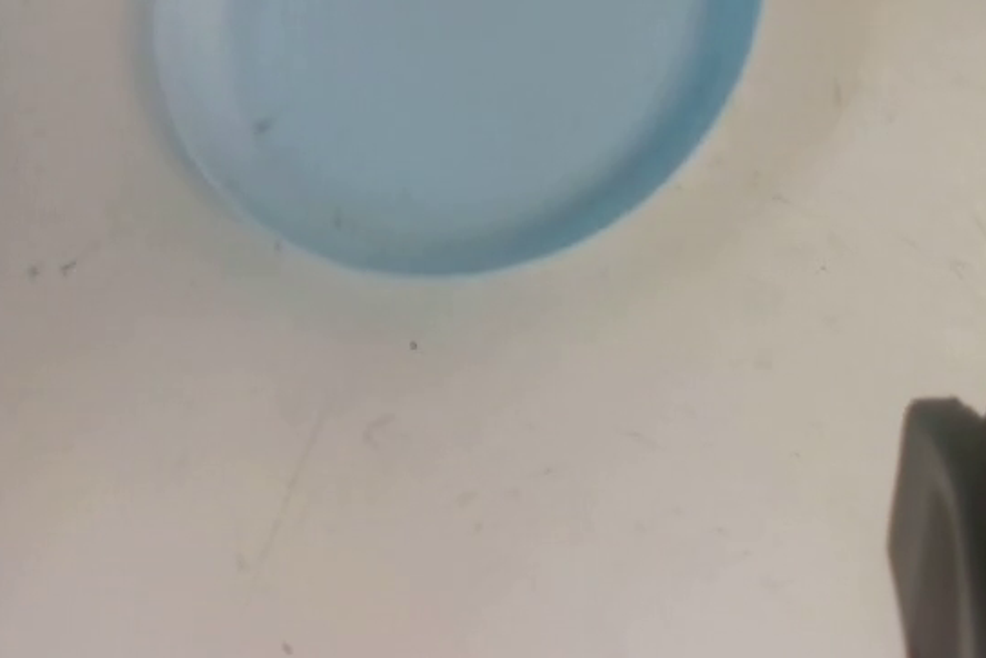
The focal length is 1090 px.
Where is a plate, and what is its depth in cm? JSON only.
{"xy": [452, 29], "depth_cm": 36.1}
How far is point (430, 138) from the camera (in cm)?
35.4
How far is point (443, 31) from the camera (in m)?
0.361
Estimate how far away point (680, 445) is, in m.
0.320
